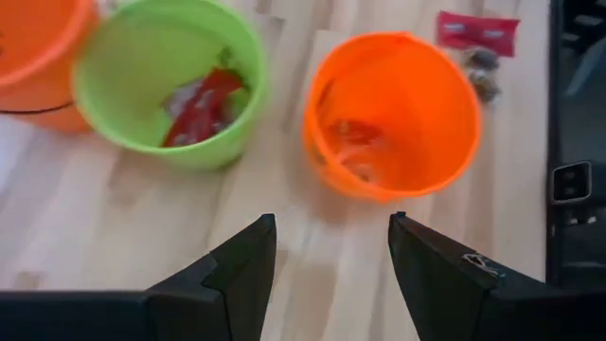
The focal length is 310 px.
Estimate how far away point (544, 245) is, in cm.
35.0
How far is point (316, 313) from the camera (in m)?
0.312
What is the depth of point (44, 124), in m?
0.298
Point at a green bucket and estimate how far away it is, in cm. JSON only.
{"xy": [152, 50], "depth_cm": 30.0}
